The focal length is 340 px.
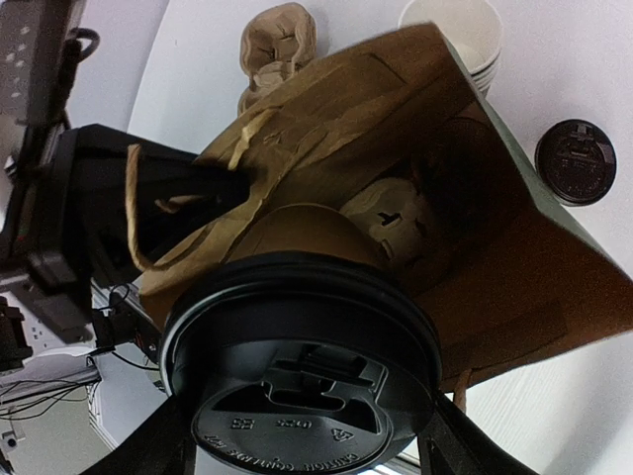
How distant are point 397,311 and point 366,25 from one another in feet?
1.457

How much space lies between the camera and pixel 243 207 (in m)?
0.171

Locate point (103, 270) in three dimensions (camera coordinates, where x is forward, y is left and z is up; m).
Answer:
(0.134, 0.093, -0.015)

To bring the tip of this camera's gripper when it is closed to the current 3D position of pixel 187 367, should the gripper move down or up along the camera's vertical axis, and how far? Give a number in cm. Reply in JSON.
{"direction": "up", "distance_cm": 2.0}

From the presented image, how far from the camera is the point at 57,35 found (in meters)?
0.063

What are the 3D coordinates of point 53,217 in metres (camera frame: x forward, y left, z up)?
(0.093, 0.087, 0.007)

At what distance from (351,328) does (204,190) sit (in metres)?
0.097

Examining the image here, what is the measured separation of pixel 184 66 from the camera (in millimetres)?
565

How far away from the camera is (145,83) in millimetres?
626

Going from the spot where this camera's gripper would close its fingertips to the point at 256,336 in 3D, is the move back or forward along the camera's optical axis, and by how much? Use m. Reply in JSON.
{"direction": "back", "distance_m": 0.022}

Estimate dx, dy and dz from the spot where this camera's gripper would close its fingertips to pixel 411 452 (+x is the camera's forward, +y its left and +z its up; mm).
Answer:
(291, -140, -238)

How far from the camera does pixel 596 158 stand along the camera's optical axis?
0.803 ft

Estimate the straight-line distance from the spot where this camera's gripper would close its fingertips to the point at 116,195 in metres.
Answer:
0.101

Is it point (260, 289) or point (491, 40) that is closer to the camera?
point (260, 289)

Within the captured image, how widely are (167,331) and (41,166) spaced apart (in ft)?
0.298

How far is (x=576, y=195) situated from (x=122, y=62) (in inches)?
32.14

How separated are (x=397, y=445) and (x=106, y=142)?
0.156m

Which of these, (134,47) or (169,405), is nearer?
(169,405)

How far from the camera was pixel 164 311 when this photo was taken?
0.184 m

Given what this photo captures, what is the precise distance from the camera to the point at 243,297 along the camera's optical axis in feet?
0.260

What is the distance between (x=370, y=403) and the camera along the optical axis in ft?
0.253

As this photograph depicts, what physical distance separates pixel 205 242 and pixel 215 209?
0.085ft

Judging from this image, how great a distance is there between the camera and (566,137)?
261 mm

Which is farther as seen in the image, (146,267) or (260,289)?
(146,267)

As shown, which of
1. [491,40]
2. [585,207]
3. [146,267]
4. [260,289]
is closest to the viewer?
[260,289]

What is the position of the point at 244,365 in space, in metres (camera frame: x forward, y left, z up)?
(0.073, 0.015, -0.029)

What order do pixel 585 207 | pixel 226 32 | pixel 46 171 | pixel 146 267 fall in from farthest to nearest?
pixel 226 32, pixel 585 207, pixel 146 267, pixel 46 171
